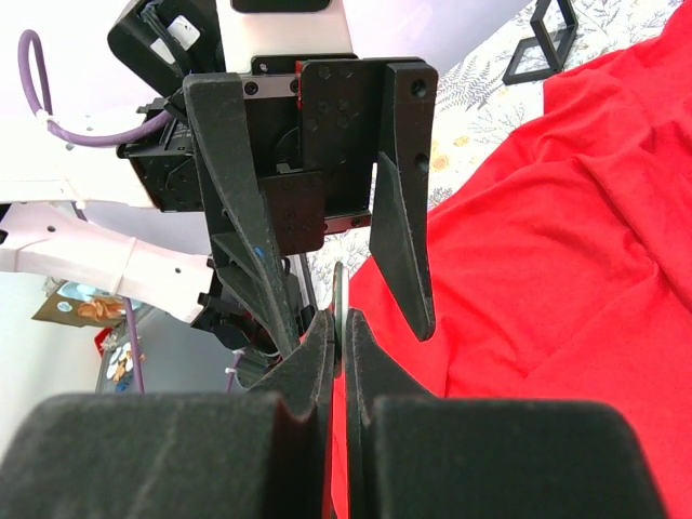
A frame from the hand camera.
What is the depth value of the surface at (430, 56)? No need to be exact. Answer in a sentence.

The camera is separated from the surface at (430, 56) by 26 inches.

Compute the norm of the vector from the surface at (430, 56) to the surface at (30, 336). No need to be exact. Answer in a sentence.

The surface at (30, 336) lies at a distance from the surface at (430, 56) of about 92 inches.

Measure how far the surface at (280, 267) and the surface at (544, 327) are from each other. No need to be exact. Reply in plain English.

Straight-line distance, the surface at (280, 267) to the surface at (544, 327): 11 inches.

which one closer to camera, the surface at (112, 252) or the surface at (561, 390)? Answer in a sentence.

Between the surface at (112, 252) and the surface at (561, 390), the lens is nearest to the surface at (561, 390).

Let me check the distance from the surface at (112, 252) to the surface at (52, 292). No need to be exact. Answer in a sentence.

The vector from the surface at (112, 252) to the surface at (52, 292) has a length of 22 inches.

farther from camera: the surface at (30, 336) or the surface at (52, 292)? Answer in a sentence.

Out of the surface at (30, 336) and the surface at (52, 292), the one further from the camera is the surface at (30, 336).

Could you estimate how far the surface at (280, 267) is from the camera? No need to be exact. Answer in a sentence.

The surface at (280, 267) has a depth from the camera of 7 inches.

